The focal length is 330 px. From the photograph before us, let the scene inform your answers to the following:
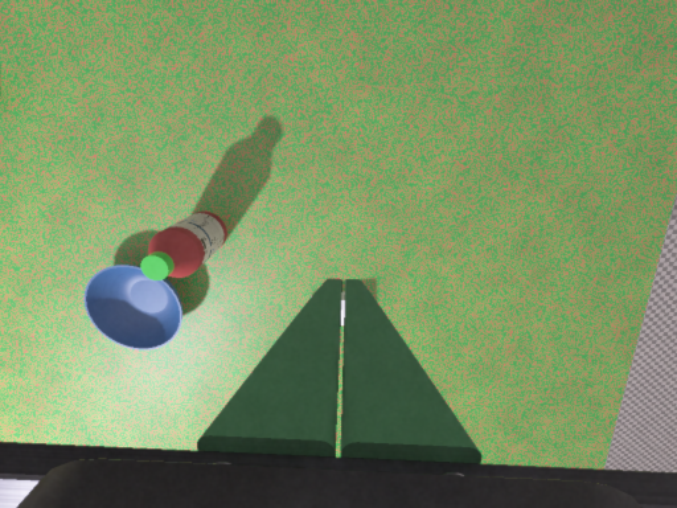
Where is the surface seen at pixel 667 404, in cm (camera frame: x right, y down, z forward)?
(177.4, 81.0, 175.5)

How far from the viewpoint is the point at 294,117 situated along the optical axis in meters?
0.44

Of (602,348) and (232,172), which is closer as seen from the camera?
(232,172)

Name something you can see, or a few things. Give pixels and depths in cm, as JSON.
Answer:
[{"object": "bottle", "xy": [184, 246], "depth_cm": 38.6}, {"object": "bowl", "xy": [132, 307], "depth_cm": 54.0}]

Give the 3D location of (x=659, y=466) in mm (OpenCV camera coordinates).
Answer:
(1888, 1250, 1914)

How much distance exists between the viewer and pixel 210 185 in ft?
1.56

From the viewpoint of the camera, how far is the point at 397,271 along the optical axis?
519 mm

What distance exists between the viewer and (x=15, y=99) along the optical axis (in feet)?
1.44

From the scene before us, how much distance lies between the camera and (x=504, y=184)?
47.1cm

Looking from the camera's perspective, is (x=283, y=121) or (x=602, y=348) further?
(x=602, y=348)

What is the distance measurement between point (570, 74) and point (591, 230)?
226mm

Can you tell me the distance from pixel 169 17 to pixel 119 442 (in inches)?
29.52

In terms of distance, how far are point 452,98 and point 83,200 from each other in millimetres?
548

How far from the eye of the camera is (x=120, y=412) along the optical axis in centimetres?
62.3

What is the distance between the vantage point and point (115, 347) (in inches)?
22.54

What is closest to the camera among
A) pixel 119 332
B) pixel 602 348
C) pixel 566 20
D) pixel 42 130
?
pixel 566 20

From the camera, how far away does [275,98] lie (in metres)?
0.43

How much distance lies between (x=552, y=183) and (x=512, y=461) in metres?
0.56
